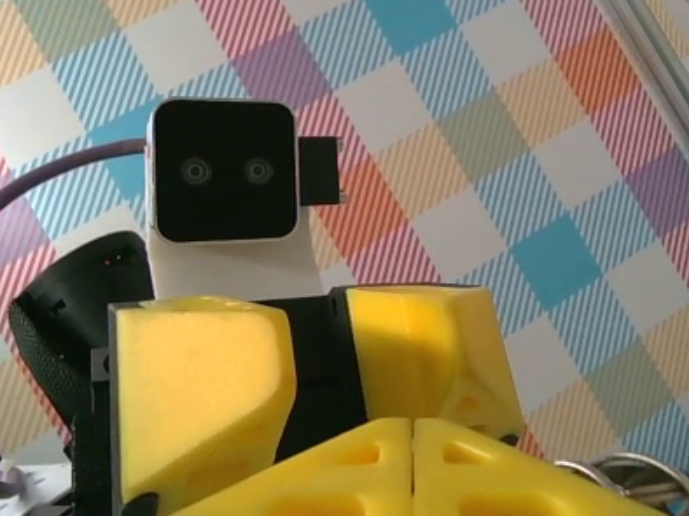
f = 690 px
Could you check which is nearer to the camera, point (586, 492) or point (614, 168)? point (586, 492)
Which one is deeper in the image, point (28, 62) or point (165, 319)? point (28, 62)
From this vantage point, how far off is point (396, 196)? A rough figure will do. ~31 inches
Looking at this photo, what's the depth of point (125, 65)? A rough figure will do. ~30 inches
Report the depth value at point (530, 114). A rough figure will do. ~32 inches
What is the true 3D distance from point (614, 168) to point (125, 65)? A rough figure will do. ~23 inches
